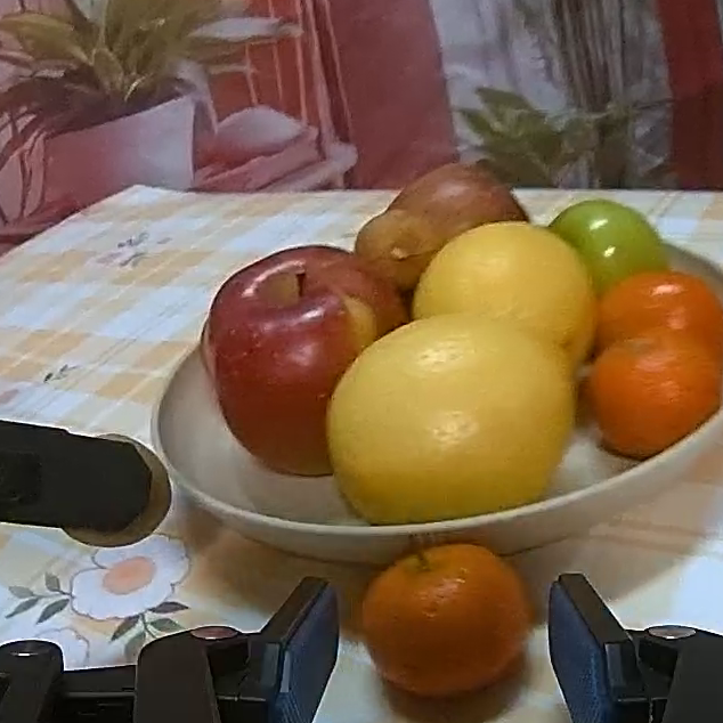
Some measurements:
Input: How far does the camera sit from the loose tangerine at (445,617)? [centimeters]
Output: Looks like 16.9 cm.
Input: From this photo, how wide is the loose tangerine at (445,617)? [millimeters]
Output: My estimate is 36 mm.
